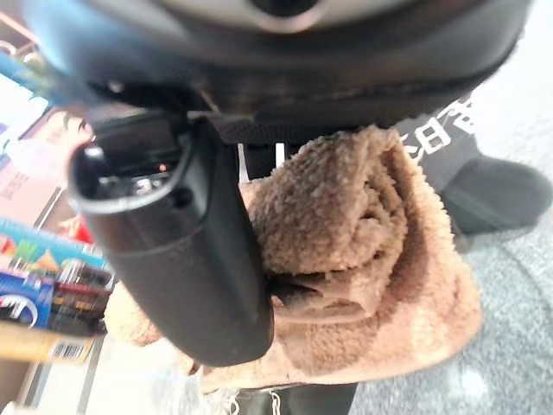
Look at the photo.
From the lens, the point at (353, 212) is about 66 mm away.
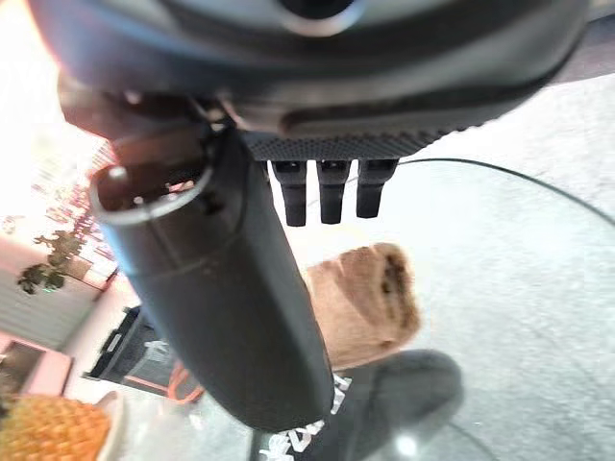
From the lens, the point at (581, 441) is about 300 mm away.
